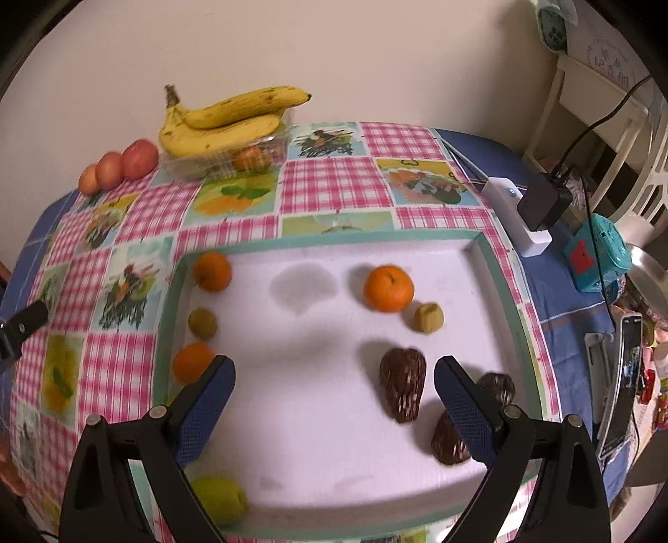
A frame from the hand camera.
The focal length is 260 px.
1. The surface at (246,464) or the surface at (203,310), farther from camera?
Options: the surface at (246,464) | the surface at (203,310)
the surface at (203,310)
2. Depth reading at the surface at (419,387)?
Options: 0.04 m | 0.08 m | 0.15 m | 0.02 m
0.15 m
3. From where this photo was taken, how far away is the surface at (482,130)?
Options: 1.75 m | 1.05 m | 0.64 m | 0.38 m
0.38 m
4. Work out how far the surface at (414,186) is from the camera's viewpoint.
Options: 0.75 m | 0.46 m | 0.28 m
0.28 m
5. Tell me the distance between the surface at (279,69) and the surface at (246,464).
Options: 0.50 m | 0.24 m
0.50 m
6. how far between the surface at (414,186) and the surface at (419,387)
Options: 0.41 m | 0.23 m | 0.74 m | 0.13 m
0.23 m
